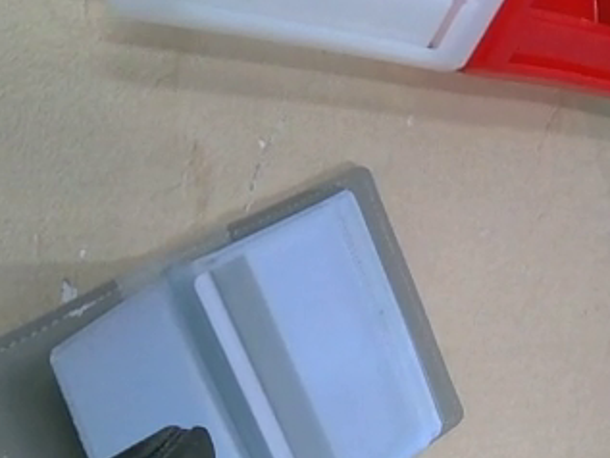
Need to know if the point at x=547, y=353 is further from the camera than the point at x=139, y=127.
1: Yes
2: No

1

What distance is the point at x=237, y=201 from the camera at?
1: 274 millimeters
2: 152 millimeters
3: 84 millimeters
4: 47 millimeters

1

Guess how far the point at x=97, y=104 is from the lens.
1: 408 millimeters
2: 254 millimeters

2

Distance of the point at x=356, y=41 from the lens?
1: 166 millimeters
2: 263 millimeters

2

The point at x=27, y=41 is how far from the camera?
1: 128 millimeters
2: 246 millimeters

2

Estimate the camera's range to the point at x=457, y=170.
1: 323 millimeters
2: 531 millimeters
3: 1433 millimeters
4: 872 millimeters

1

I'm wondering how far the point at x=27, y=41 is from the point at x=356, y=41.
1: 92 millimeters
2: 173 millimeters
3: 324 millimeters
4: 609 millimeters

1

